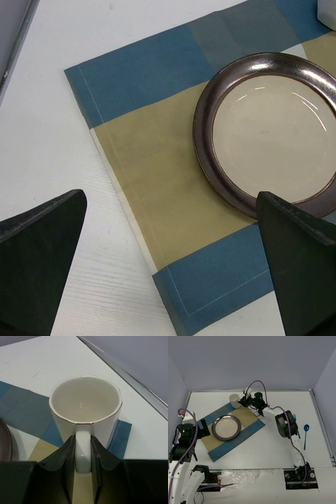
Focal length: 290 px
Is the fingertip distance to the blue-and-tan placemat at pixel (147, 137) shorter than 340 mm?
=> Yes
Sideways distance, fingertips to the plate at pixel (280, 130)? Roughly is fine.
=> 134 mm to the right
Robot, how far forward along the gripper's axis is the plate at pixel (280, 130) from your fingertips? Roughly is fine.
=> About 192 mm
